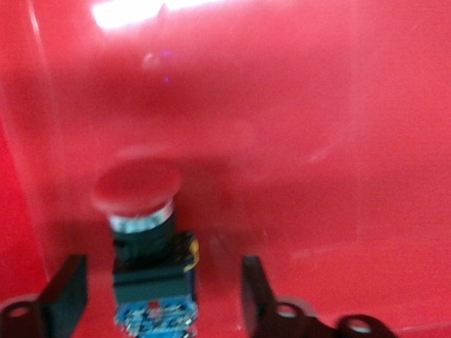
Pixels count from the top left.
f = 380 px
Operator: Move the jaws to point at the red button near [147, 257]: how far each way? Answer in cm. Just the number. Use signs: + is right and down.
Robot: (-0.6, -1.1)
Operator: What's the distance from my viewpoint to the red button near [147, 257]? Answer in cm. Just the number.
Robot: 15.4
